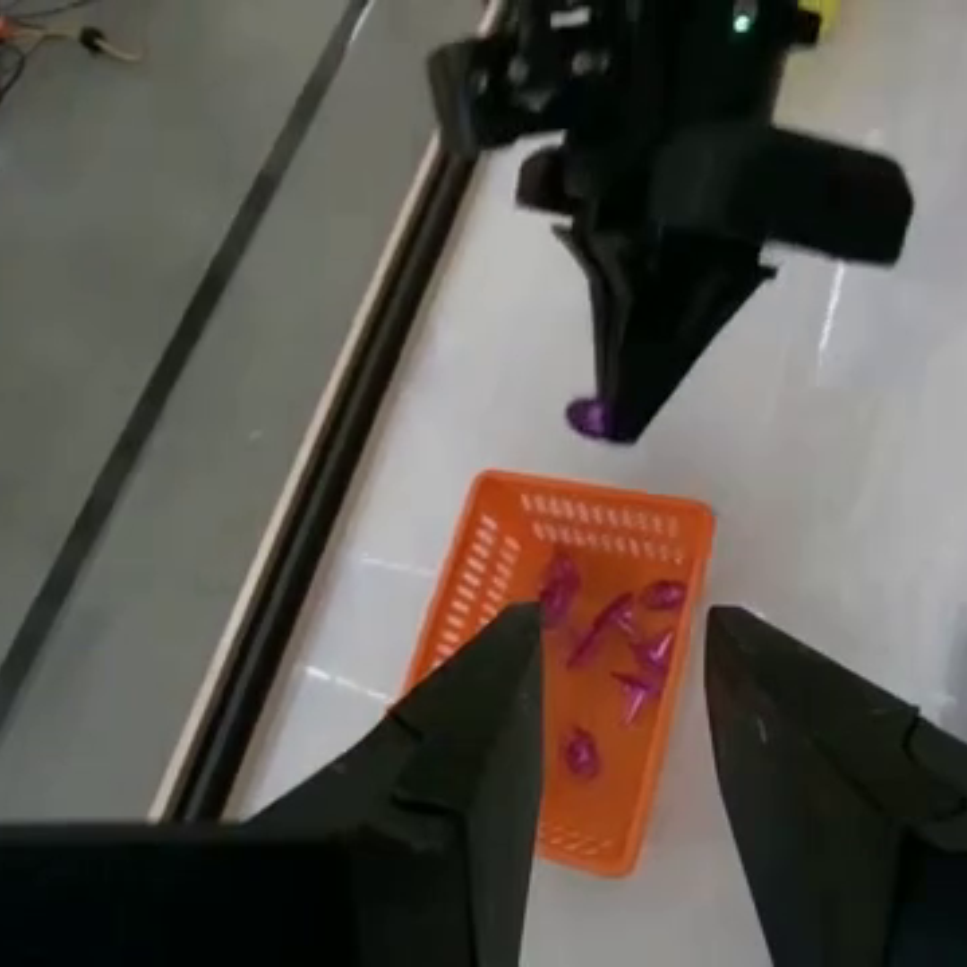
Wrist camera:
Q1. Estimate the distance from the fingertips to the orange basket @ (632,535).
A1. Approximately 293 mm.

